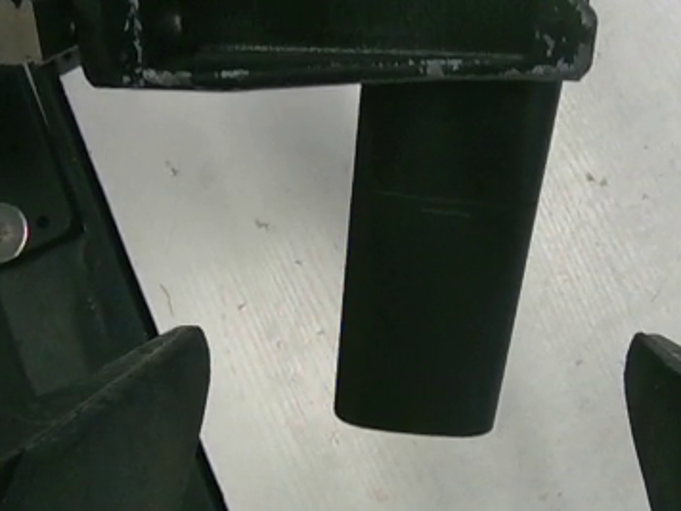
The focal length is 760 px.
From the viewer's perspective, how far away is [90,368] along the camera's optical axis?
1.222 ft

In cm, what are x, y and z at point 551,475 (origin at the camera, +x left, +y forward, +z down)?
(-9.4, 32.4, 9.7)

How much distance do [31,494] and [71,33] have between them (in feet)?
0.230

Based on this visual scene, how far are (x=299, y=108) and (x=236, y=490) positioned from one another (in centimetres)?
18.1

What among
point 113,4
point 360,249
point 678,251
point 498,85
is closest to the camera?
point 113,4

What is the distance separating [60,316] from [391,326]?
0.257 metres

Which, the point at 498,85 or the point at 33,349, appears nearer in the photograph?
the point at 498,85

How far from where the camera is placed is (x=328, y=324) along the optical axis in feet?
1.156

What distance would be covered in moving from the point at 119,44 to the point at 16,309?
0.293 m

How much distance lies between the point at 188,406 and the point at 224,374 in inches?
8.79

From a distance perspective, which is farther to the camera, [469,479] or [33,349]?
[33,349]

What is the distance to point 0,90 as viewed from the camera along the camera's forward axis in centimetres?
38.6

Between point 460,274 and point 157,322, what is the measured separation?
9.41 inches

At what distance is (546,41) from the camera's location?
13.2cm

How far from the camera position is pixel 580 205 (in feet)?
1.092

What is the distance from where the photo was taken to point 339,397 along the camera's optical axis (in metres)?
0.180

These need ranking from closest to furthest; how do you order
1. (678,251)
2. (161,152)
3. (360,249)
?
1. (360,249)
2. (678,251)
3. (161,152)

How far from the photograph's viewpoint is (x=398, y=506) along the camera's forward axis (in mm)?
337

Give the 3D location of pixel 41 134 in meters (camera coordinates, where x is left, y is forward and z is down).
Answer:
(0.143, 0.381, -0.058)

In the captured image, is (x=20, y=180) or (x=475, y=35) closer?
(x=475, y=35)

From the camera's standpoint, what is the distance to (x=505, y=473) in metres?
0.329

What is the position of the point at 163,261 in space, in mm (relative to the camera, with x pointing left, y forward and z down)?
(83, 372, 3)

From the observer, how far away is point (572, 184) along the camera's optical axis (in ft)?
1.098
